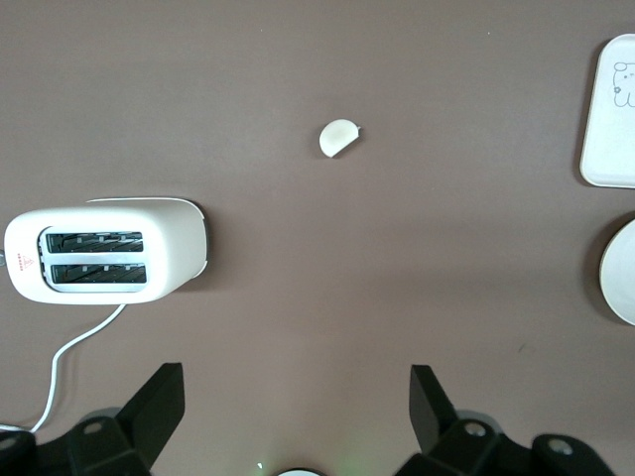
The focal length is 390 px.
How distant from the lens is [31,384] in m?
0.700

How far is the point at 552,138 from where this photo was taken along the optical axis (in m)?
0.595

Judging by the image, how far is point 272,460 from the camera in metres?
0.710

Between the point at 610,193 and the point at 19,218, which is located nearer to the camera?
the point at 19,218

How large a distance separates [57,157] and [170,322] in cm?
33.2

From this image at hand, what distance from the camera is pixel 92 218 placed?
0.491 meters

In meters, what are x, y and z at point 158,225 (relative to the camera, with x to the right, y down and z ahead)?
(-0.208, -0.021, 0.490)

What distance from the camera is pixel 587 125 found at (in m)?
0.588

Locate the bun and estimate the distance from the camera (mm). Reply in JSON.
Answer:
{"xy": [336, 137], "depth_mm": 585}

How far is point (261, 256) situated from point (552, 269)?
1.582ft

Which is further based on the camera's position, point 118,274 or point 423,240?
point 423,240

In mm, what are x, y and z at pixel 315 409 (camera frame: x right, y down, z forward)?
(-10, 300, 689)

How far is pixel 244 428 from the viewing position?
0.701 meters

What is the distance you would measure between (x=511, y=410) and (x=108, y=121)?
842mm

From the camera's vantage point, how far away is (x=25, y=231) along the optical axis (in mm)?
488

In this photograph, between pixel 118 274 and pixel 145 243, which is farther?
pixel 118 274

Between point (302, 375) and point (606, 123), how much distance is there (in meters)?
0.637

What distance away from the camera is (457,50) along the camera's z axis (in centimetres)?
57.8
